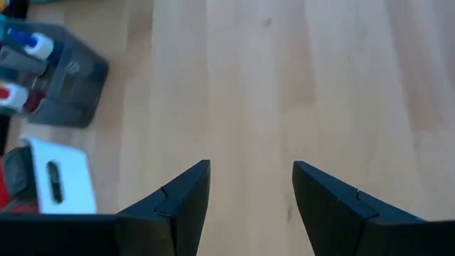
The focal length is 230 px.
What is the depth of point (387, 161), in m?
0.252
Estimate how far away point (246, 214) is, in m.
0.279
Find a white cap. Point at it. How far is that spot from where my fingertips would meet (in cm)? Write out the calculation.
Where the fingertips would meet: pixel (251, 170), depth ~ 11.0 cm
White cap: pixel (41, 50), depth ~ 28.7 cm
Ahead = object depth - fingertip depth = 28.7 - 11.0 = 17.7 cm
Right of the fingertips ~ -24.7 cm
Down from the fingertips ~ -11.9 cm
Straight-line distance = sqrt(ahead**2 + right**2 + down**2) = sqrt(17.7**2 + (-24.7)**2 + (-11.9)**2) = 32.6 cm
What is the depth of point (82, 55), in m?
0.326
